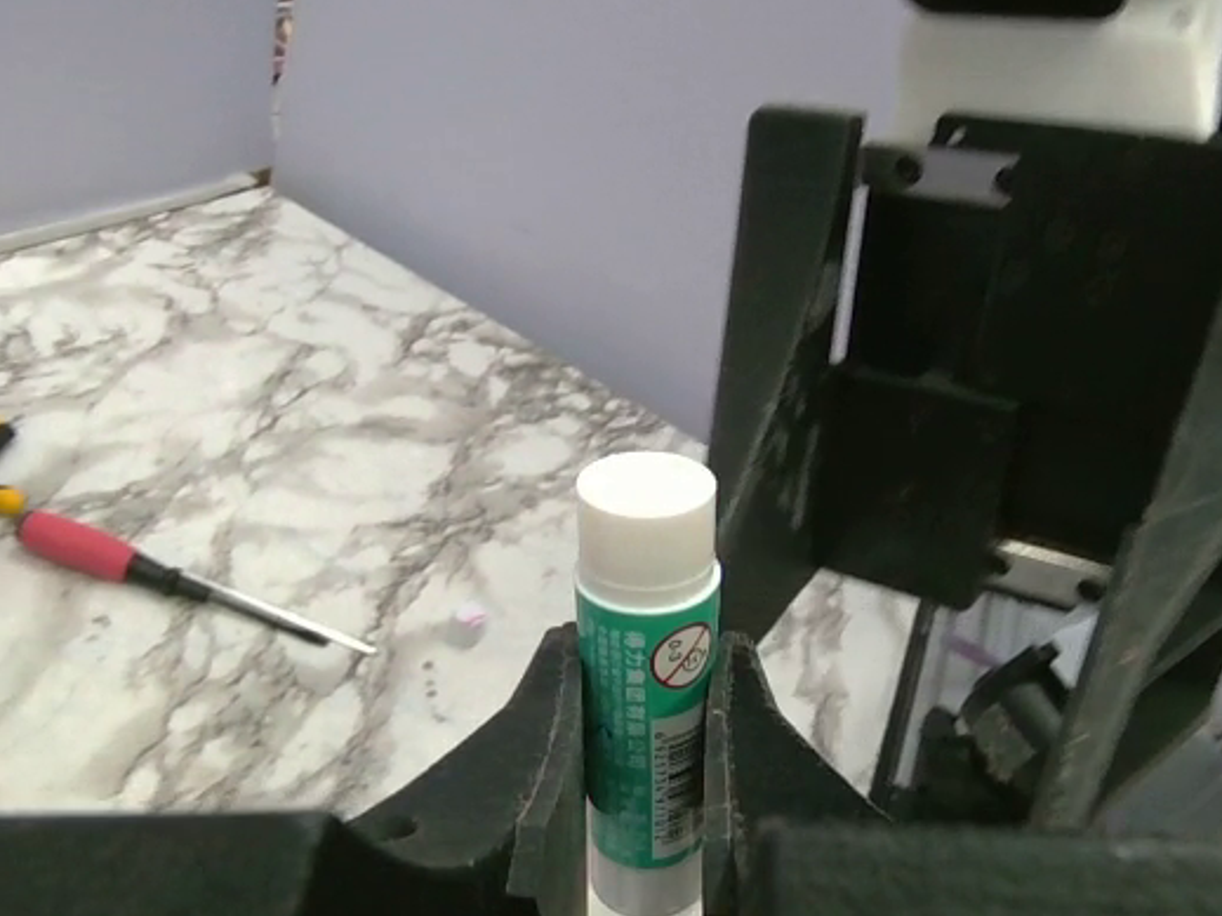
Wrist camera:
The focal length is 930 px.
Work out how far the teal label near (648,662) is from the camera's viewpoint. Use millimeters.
119 mm, roughly.
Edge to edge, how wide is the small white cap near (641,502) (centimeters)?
Around 1.7 cm across.
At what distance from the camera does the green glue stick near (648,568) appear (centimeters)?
11.2 cm or so.
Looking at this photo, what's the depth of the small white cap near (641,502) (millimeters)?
Close to 112 mm.
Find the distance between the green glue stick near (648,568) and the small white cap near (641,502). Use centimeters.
It's about 0.8 cm.
